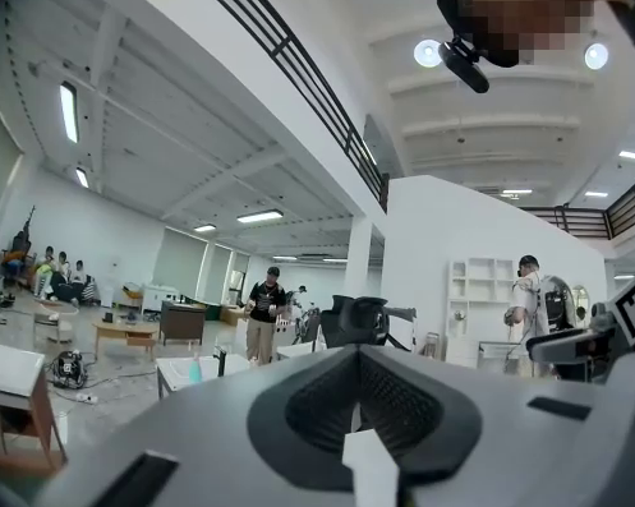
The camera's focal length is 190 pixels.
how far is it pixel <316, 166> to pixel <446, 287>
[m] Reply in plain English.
Taking depth into account, pixel <316, 166> and pixel <446, 287> are 2.49 meters apart.
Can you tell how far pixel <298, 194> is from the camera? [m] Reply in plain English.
The camera is separated from pixel <298, 194> by 2.98 meters.
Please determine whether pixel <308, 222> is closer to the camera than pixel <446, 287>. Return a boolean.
False
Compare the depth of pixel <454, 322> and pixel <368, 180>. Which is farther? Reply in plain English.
Given pixel <454, 322> and pixel <368, 180>, the farther one from the lens is pixel <368, 180>.
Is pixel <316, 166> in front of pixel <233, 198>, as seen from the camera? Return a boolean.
True
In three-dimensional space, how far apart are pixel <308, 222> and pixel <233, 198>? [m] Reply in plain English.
The distance of pixel <308, 222> from pixel <233, 198> is about 1.52 meters.
